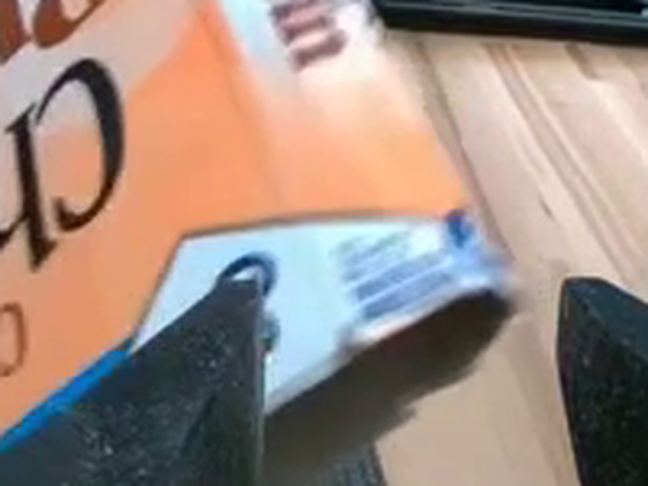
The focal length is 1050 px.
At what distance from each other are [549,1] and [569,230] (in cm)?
29.5

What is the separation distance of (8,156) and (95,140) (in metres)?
0.026

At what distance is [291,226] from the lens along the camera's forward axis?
0.164 meters

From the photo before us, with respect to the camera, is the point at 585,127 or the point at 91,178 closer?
the point at 91,178

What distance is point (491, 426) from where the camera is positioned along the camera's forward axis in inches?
19.56

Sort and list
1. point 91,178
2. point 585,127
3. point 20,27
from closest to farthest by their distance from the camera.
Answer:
point 91,178 < point 20,27 < point 585,127

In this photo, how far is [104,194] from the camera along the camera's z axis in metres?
0.190

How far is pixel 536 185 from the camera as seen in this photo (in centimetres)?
65.7

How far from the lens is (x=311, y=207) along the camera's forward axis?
164 millimetres

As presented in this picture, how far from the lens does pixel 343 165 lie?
167mm

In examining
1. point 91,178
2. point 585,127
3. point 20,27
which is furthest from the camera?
point 585,127

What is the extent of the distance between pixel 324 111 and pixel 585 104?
612mm

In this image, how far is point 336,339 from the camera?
15.3 centimetres

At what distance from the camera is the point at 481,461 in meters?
0.478

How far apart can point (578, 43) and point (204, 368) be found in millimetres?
784

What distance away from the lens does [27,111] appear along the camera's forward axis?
211 mm

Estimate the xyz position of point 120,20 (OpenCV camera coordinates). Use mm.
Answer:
(-40, -44, 200)

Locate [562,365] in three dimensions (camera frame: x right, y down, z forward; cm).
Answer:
(2.5, 1.2, 10.9)

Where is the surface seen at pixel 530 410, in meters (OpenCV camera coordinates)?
(0.099, 0.079, 0.509)

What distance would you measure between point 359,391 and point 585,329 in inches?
2.58

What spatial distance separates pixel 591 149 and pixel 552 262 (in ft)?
0.450

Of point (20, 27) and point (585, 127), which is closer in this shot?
point (20, 27)
